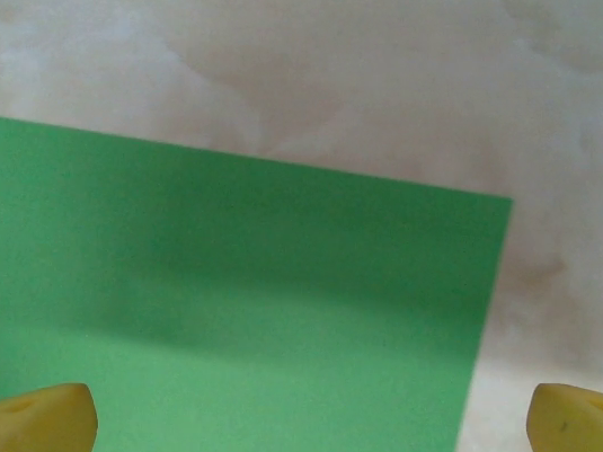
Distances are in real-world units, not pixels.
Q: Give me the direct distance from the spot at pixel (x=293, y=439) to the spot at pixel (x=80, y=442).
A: about 5.1 centimeters
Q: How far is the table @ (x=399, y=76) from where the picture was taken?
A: about 10.0 centimeters
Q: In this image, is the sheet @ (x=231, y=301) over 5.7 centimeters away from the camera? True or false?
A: true
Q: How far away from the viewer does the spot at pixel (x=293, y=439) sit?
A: about 11.4 centimeters
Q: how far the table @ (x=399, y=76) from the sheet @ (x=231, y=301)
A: about 6.7 centimeters
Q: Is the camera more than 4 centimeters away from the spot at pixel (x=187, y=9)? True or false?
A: true
